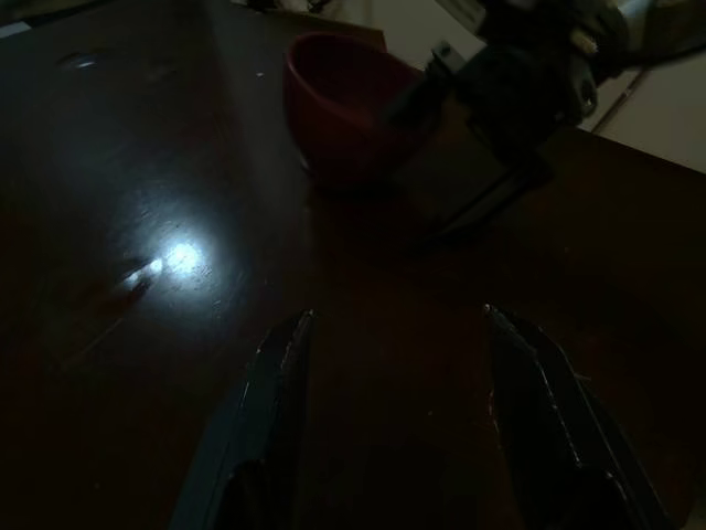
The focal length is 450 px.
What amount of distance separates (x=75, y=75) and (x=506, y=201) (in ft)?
1.264

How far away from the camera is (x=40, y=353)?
204 millimetres

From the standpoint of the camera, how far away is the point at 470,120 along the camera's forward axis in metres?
0.220

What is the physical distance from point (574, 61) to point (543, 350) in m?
0.168

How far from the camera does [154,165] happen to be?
0.307m

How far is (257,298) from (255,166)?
11.9 centimetres

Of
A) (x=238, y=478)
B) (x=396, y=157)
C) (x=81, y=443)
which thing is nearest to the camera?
(x=238, y=478)

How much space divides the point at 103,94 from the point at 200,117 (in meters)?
0.091

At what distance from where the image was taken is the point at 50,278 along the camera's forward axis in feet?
0.760

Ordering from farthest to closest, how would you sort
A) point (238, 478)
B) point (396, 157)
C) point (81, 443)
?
point (396, 157) → point (81, 443) → point (238, 478)

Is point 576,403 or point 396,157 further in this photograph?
point 396,157

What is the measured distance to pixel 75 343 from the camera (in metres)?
0.209

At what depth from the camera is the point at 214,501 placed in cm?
6.1

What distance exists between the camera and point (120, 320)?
0.219 metres

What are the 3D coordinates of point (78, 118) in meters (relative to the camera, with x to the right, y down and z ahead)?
(-0.214, -0.112, 0.342)

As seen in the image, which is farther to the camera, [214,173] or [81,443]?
[214,173]

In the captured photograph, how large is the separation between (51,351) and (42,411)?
0.029 metres

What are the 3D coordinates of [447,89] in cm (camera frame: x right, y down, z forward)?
(4.6, -8.8, 22.5)

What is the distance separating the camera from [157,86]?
1.259 feet

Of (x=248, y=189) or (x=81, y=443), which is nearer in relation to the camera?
(x=81, y=443)

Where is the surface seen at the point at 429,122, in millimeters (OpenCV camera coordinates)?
(40, -78, 244)

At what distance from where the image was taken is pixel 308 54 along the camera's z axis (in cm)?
27.2

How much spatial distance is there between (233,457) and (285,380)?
1.8 centimetres
